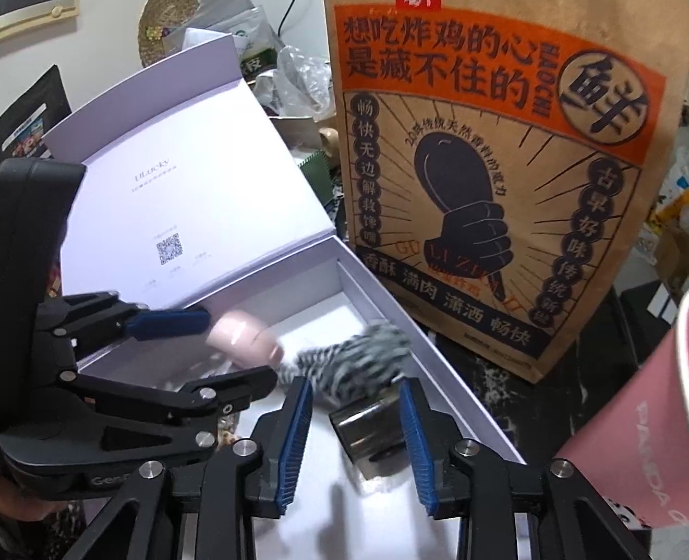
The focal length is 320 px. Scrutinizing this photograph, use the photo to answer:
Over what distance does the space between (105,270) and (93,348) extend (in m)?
0.101

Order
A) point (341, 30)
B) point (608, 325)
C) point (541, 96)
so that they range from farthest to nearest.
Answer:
point (608, 325) → point (341, 30) → point (541, 96)

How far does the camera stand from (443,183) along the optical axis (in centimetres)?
14.5

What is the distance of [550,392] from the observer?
0.566 feet

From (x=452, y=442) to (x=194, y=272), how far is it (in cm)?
18.8

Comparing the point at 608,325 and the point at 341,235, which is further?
the point at 341,235

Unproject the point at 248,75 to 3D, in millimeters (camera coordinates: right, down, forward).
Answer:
(-159, -338, 434)

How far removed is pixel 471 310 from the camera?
18.0 centimetres

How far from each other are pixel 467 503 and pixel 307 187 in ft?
0.711

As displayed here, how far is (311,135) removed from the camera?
280 millimetres

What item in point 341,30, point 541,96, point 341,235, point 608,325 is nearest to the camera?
point 541,96

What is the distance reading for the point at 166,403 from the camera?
4.16 inches

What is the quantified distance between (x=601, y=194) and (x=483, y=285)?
0.275 ft

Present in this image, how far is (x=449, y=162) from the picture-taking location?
5.32 inches

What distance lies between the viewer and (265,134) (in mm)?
248

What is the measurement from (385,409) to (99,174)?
32.1cm

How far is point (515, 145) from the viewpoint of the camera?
0.352 feet

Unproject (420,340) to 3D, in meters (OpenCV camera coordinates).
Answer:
(0.039, 0.030, 0.159)

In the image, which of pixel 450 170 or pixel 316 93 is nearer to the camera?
pixel 450 170

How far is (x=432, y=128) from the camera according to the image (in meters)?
0.130

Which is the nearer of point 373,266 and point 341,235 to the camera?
point 373,266

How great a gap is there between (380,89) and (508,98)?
0.061m

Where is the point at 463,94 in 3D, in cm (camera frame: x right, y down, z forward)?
(4.7, -7.6, 10.9)
